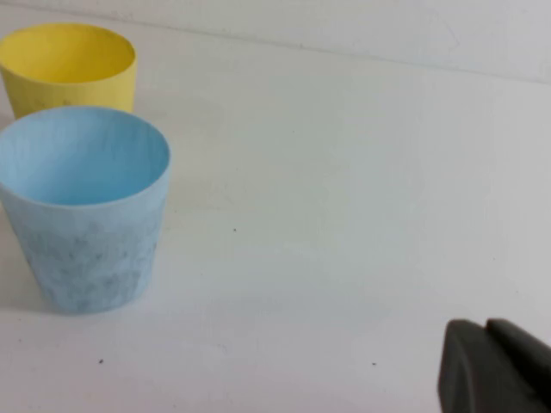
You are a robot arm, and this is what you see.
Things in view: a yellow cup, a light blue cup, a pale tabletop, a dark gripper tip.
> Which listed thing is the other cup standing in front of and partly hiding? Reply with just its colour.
Yellow
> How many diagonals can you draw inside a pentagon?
A pentagon has five diagonals.
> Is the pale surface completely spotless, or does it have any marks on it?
It has a few small dark specks scattered across it.
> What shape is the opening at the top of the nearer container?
Round
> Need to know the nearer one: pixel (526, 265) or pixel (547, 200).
Pixel (526, 265), by the look of it.
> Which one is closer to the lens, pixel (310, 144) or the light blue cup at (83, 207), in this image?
It's the light blue cup at (83, 207).
